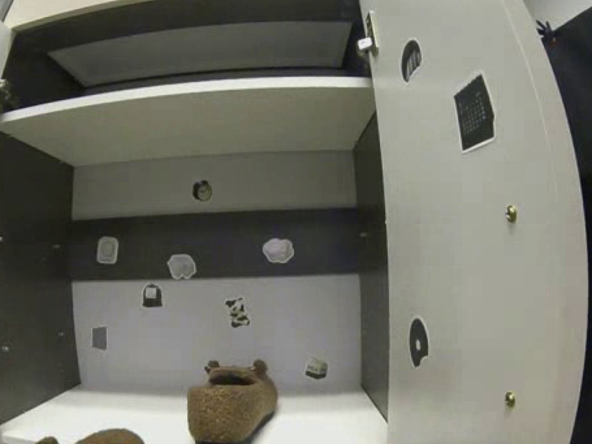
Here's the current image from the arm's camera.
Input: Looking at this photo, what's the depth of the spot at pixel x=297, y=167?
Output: 73.5 centimeters
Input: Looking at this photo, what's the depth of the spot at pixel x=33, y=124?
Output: 47.3 centimeters
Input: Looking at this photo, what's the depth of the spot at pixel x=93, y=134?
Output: 56.0 centimeters
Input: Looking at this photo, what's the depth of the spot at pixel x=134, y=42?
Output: 58.6 centimeters
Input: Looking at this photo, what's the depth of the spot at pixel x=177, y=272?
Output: 69.4 centimeters
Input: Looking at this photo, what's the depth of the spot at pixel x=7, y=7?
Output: 44.5 centimeters
